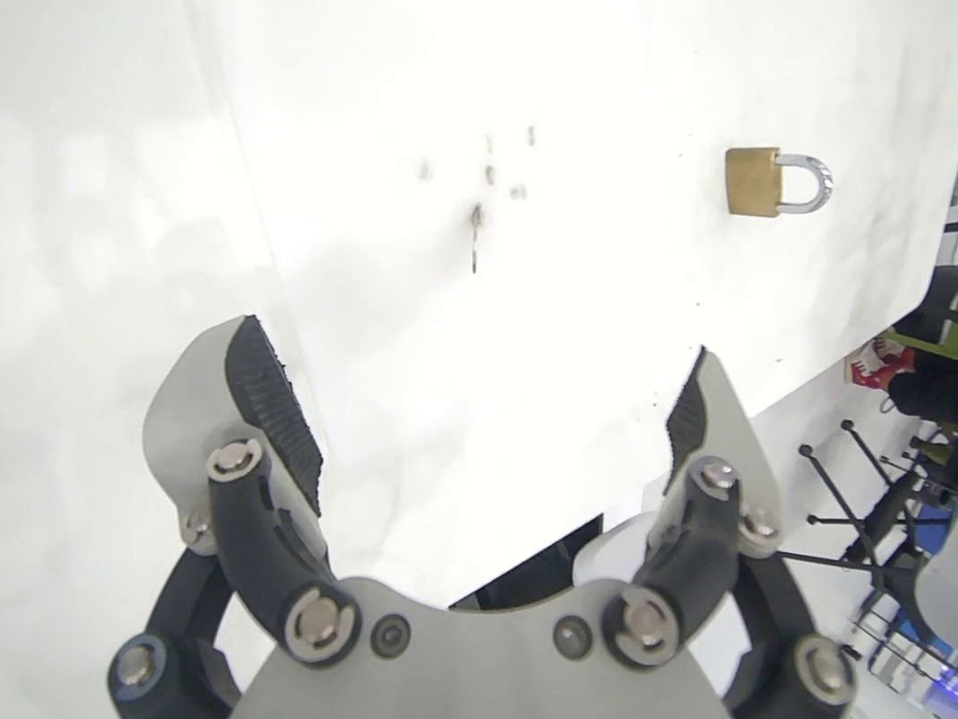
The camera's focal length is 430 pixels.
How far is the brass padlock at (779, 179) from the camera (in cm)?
26.5
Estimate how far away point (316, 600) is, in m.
0.059
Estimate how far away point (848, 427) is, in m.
2.258
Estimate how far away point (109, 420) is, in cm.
15.5
